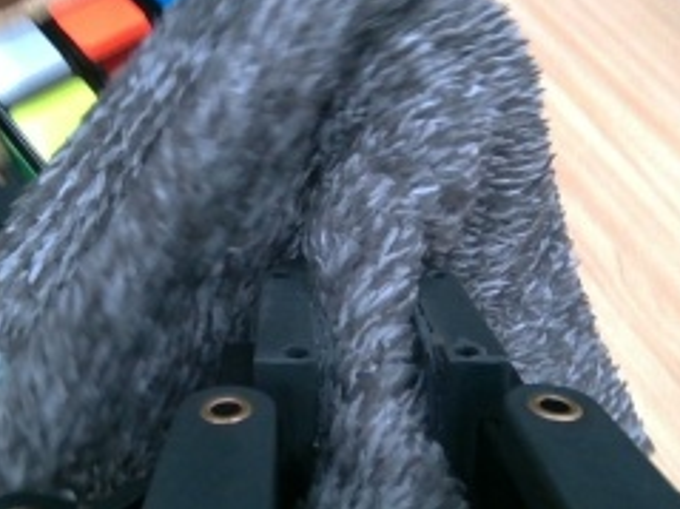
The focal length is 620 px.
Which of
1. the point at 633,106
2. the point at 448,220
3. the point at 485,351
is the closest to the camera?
the point at 485,351

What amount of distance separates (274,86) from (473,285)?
50 millimetres

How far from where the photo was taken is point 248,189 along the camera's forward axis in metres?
0.090

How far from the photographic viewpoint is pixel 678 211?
319 mm

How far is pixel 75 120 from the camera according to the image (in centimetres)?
10.8

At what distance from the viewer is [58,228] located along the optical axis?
0.277 ft

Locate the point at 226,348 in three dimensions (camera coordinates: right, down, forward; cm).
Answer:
(-1.7, 1.4, 8.9)

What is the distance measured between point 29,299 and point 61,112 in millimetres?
41

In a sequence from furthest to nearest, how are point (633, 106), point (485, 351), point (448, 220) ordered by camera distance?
1. point (633, 106)
2. point (448, 220)
3. point (485, 351)

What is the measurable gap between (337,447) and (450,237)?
0.041 metres

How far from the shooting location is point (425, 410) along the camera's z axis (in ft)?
0.271

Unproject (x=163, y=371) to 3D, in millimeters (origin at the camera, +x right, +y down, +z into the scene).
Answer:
(-25, 17, 86)

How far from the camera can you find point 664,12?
17.34 inches

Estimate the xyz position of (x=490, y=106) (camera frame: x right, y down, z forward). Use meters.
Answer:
(0.027, -0.027, 0.113)

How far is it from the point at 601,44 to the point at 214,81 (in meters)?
0.373

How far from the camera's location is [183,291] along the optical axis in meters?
0.086

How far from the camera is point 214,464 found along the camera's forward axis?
0.060 meters

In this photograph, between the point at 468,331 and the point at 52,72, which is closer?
the point at 468,331

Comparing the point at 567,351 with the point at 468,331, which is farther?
the point at 567,351

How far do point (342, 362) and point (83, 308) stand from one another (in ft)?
0.117

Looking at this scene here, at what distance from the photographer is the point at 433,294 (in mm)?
93

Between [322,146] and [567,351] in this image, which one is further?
[567,351]

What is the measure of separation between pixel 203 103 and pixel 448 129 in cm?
4.1
